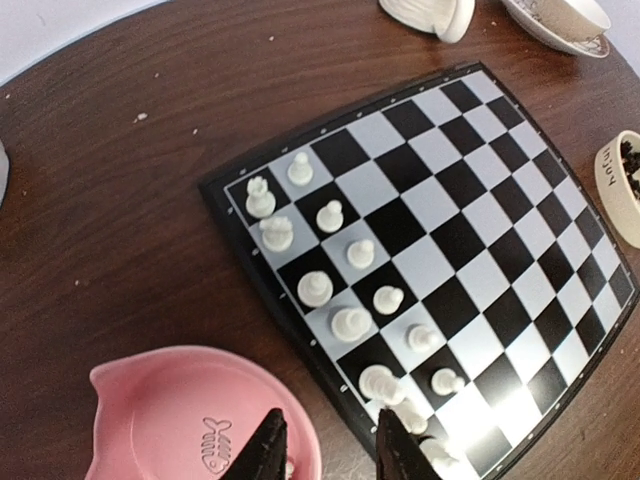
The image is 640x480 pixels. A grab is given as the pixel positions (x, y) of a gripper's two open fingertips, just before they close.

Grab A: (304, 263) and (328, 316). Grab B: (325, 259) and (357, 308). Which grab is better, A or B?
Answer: A

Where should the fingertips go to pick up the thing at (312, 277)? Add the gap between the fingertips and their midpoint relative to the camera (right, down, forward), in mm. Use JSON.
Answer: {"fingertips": [[291, 268], [337, 309]], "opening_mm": 36, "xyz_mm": [-8, 23, 194]}

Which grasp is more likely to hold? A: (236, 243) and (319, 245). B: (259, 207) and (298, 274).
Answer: A

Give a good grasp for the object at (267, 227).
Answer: [[235, 229], [321, 244]]

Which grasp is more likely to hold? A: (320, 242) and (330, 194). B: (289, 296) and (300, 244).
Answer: A

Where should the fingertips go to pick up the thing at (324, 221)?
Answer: [[303, 215], [357, 225]]

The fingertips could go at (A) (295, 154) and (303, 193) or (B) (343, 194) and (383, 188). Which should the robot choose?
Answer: A

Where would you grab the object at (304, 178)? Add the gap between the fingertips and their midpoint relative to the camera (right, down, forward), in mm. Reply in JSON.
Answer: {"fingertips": [[274, 184], [326, 161]], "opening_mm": 38, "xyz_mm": [-18, -49, 210]}

